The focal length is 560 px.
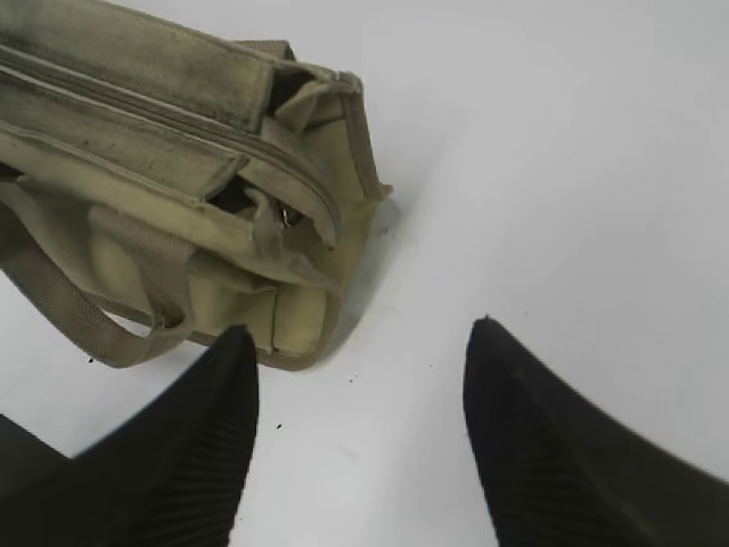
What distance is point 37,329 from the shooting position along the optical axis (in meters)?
0.43

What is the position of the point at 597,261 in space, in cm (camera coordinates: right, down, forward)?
(16.3, 0.6, 39.7)

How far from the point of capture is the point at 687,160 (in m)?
0.42

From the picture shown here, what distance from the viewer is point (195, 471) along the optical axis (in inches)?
3.16

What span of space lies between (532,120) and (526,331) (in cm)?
17.4

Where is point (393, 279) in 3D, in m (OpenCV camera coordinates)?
(0.020, 0.020, 0.411)

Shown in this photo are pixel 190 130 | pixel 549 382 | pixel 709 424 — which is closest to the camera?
pixel 549 382

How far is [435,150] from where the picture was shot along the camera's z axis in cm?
44.9

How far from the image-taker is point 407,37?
1.630ft

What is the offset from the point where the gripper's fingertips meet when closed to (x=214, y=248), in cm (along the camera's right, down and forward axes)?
(-6.6, -2.7, 12.5)

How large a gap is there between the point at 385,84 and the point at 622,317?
0.26 m

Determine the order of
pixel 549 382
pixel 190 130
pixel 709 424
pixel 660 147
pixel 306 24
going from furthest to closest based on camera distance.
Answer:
pixel 306 24, pixel 660 147, pixel 709 424, pixel 190 130, pixel 549 382

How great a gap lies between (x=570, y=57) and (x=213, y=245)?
360 mm

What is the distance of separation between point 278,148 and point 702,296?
303 millimetres

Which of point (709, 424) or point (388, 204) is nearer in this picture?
point (709, 424)

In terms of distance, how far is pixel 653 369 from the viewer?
0.36 meters

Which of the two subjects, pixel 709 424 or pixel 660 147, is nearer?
pixel 709 424

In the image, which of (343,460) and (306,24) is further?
(306,24)

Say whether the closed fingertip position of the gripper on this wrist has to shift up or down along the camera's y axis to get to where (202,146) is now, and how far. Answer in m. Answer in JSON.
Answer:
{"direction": "up", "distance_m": 0.073}

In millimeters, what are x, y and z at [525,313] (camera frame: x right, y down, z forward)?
(110, 42, 389)

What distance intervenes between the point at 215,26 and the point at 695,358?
480mm

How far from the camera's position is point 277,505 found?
36.0 cm

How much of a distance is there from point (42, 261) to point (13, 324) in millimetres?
149

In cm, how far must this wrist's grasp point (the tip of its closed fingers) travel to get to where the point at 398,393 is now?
26.7

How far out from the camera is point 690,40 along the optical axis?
0.46 metres

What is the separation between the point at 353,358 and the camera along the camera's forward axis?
392 millimetres

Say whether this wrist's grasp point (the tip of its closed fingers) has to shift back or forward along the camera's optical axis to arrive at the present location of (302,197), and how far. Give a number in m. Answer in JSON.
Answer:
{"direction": "forward", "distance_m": 0.144}
